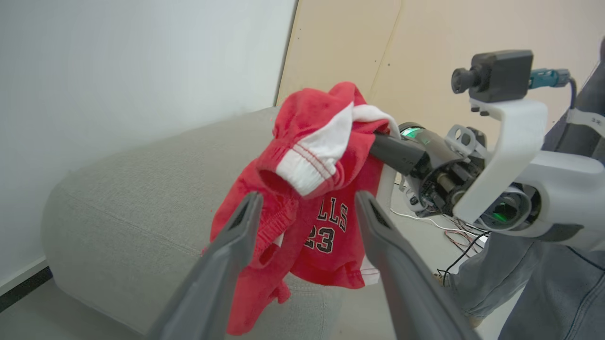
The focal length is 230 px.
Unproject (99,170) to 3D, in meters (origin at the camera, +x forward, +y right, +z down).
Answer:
(0.414, -0.376, -0.018)

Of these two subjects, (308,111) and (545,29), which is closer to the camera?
(308,111)

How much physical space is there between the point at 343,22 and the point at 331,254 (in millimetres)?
1535

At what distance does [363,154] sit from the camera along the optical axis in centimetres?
15.0

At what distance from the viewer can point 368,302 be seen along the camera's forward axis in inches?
28.51

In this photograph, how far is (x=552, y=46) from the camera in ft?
3.899

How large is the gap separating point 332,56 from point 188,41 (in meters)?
0.979

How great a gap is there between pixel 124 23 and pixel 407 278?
0.743 m

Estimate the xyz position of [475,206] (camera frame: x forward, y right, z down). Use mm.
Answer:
(160, 122, 18)

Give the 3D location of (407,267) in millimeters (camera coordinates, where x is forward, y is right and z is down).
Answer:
(70, 32, 26)

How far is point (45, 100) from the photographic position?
42.2cm

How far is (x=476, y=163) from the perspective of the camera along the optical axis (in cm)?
18.0

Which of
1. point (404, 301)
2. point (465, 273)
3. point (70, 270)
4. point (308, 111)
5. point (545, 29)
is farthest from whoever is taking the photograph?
point (545, 29)

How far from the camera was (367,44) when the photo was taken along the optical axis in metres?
1.380

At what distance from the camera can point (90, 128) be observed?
1.727ft

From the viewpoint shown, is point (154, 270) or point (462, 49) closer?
point (154, 270)

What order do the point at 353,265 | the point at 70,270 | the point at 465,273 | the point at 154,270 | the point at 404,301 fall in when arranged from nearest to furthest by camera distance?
the point at 404,301, the point at 353,265, the point at 154,270, the point at 70,270, the point at 465,273

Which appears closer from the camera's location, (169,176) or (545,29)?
(169,176)

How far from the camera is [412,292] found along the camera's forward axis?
63 millimetres

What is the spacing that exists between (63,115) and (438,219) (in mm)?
1642

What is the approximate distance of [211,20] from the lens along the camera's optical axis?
0.776 meters

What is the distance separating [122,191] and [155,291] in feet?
0.588

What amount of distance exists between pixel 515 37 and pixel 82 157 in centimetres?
197.8
